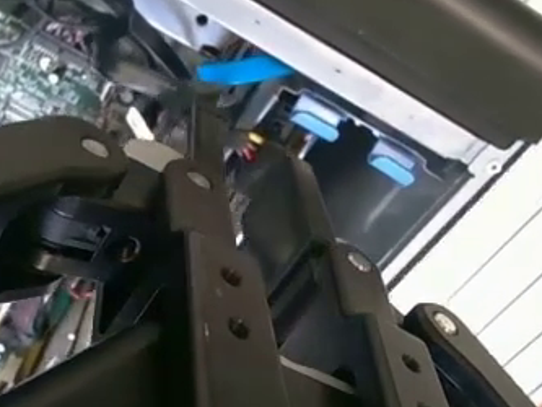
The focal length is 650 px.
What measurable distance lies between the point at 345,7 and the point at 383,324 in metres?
0.108

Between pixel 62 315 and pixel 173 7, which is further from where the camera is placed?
pixel 62 315

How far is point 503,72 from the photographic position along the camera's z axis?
194 millimetres

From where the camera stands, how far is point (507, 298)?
1.510 feet

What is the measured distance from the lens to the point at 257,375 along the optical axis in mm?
79

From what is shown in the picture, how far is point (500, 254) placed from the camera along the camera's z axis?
438mm

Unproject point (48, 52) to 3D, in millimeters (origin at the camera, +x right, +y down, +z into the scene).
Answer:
(-122, -82, 342)

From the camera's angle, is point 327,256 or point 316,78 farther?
point 316,78

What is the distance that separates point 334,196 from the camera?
30.6cm

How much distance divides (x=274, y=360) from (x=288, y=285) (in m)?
0.050

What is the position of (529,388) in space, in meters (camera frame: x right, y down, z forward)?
(0.199, 0.142, 0.517)

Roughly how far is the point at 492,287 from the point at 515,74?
0.287 m

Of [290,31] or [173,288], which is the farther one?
[290,31]

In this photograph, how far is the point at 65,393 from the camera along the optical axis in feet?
0.234

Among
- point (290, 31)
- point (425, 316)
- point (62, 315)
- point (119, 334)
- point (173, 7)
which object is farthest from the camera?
point (62, 315)

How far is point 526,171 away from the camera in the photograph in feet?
1.321

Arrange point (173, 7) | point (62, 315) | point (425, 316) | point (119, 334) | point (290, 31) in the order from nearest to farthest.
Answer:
point (119, 334) → point (425, 316) → point (290, 31) → point (173, 7) → point (62, 315)

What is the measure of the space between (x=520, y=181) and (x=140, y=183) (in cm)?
33.6

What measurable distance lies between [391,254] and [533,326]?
28.3 centimetres

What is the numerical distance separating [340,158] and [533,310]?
23.3 cm

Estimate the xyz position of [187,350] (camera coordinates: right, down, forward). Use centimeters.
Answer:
(-1.0, 1.8, 7.9)

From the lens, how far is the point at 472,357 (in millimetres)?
114

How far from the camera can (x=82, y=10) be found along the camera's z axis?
329mm
